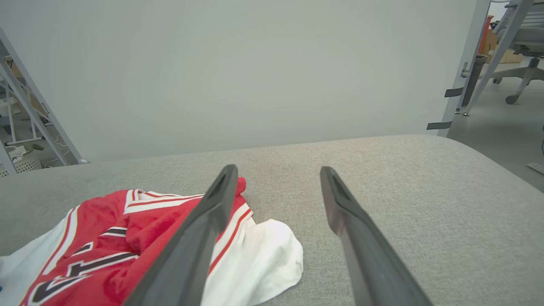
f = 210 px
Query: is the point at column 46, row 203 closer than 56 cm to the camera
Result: Yes
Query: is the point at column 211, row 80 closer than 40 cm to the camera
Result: No
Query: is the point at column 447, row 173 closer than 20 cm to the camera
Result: No
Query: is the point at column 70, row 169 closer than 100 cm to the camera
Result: Yes
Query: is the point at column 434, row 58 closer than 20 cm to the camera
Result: No
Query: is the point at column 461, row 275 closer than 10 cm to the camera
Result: No
